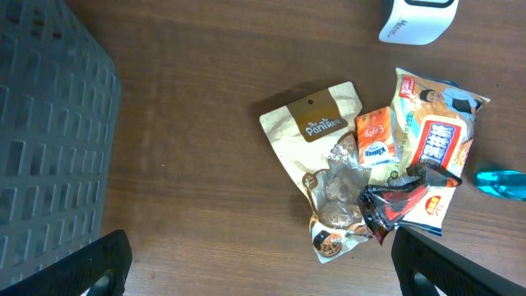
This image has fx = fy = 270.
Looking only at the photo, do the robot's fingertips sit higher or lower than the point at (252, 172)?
lower
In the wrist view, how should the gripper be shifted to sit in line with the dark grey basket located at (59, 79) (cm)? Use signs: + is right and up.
-19.4, 2.1
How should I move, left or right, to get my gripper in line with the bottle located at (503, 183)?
right
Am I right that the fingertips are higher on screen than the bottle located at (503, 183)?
no
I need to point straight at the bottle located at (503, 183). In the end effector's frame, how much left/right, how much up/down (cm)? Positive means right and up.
33.4, -13.4
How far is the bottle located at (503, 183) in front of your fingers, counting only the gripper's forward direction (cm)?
23.9
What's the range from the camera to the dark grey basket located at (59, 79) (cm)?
25.1
